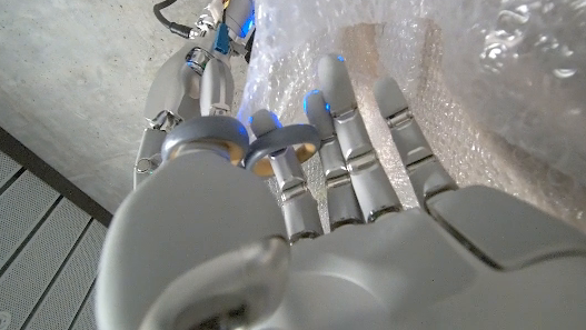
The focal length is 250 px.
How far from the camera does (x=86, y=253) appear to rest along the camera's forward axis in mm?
1408

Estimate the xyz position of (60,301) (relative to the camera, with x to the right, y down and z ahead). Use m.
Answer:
(-1.157, 0.625, 1.254)

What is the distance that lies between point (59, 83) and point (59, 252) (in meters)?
0.81

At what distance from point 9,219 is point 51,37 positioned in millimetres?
791

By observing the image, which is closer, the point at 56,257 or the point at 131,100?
the point at 131,100

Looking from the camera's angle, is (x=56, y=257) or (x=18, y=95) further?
(x=56, y=257)

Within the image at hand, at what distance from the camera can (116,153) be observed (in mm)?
1243

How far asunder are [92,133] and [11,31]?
0.41 meters

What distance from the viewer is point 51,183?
129.0 cm

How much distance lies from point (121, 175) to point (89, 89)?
480mm

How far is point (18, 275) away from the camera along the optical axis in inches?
43.99

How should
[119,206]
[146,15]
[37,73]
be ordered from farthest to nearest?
[119,206] → [37,73] → [146,15]

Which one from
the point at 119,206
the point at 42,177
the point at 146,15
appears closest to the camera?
the point at 146,15

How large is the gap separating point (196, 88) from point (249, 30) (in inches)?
4.11

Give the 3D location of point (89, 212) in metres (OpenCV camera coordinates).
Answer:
(-1.180, 0.254, 1.454)

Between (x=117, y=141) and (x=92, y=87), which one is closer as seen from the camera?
(x=92, y=87)

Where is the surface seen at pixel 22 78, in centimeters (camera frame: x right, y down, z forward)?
(-105.3, -31.2, 97.7)

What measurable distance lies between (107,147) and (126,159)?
0.309 feet

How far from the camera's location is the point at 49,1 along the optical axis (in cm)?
80.4

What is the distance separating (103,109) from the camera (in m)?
1.07

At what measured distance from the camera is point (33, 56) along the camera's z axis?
0.92 metres

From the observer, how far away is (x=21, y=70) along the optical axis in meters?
0.95

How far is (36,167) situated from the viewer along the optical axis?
4.059 ft
